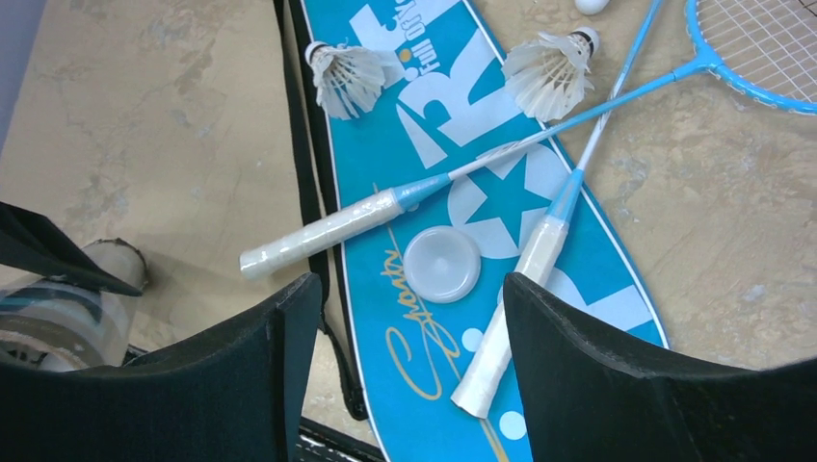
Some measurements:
<question>Robot, how far are your fingertips from the white feather shuttlecock at 347,66? Reply in plain English.</question>
<answer>Distance from the fingertips to the white feather shuttlecock at 347,66: 27.4cm.</answer>
